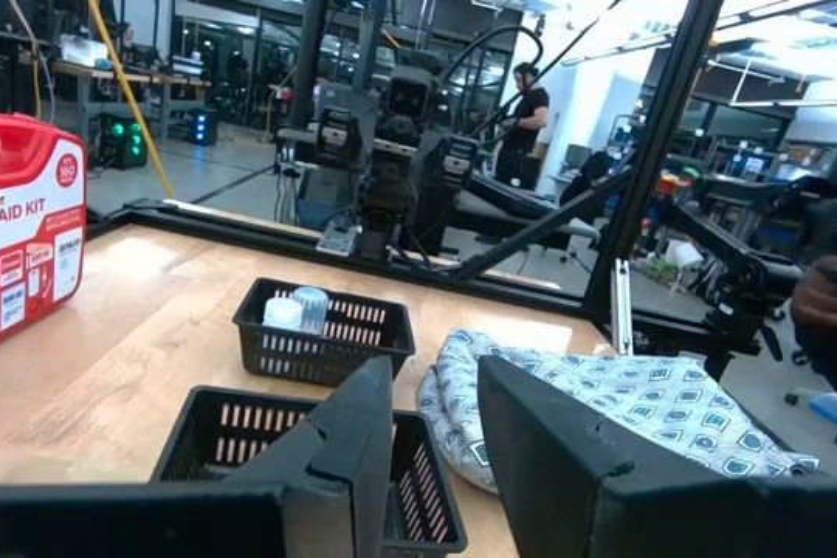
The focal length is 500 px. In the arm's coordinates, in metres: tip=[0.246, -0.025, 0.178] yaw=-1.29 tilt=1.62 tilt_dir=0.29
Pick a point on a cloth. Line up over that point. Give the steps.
Cloth: pixel (656, 394)
Where the gripper would land: below the picture
Gap right in the picture ≈ 0.277 m
Gap up in the picture ≈ 0.324 m
Picture right, in the arm's axes = (cos(yaw), sin(yaw)) = (cos(-1.29), sin(-1.29)) = (0.277, -0.961)
Picture up, in the arm's axes = (-sin(yaw), cos(yaw)) = (0.961, 0.277)
Move = gap right × picture right + gap up × picture up = 0.277 × (0.277, -0.961) + 0.324 × (0.961, 0.277) = (0.388, -0.176) m
Goal = tip + move = (0.246, -0.025) + (0.388, -0.176) = (0.634, -0.201) m
Length of the move = √(0.388² + (-0.176)²) = 0.426 m
Lined up before the move (within 0.02 m)? 0.426 ≥ 0.02, so no
